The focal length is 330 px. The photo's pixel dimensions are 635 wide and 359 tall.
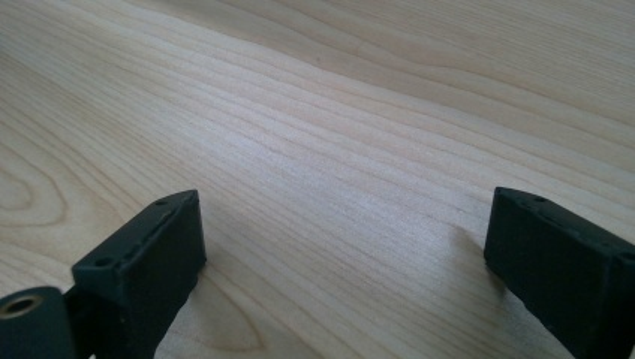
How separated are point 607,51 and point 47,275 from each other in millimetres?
229

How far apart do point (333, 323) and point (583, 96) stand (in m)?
0.133

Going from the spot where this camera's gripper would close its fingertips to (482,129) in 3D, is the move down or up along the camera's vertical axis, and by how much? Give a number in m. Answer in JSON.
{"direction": "up", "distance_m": 0.025}

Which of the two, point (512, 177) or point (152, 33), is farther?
point (152, 33)

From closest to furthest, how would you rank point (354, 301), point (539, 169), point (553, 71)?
1. point (354, 301)
2. point (539, 169)
3. point (553, 71)

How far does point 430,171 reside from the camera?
11.5 cm

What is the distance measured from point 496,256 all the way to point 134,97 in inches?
5.50

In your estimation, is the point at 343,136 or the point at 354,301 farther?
the point at 343,136

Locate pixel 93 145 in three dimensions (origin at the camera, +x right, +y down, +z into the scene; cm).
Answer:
(-8.2, -1.2, 11.9)

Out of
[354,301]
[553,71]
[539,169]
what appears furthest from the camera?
[553,71]

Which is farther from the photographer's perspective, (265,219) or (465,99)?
(465,99)

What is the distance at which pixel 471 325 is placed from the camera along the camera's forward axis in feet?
0.300

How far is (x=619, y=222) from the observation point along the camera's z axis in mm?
106

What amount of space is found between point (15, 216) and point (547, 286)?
152mm

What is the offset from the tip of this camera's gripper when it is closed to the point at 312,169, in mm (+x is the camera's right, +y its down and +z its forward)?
(-10, -10, 3)

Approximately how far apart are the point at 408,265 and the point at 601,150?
3.44 inches

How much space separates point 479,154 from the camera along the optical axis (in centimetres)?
11.8

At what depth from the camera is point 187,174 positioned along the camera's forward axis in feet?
0.374

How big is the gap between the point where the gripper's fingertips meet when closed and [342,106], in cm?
3.8

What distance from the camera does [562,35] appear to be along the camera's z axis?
5.78 inches

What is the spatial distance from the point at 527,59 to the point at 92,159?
0.590 feet

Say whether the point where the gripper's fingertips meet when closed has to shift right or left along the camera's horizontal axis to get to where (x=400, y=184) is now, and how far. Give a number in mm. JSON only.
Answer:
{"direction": "right", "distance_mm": 20}

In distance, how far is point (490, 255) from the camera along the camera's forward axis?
3.70 inches

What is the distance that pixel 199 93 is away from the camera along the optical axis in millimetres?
131

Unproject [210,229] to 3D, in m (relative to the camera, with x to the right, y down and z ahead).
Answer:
(-0.034, 0.016, 0.105)

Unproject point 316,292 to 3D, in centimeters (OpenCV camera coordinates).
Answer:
(0.0, 3.3, 9.6)

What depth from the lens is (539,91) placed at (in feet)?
0.432
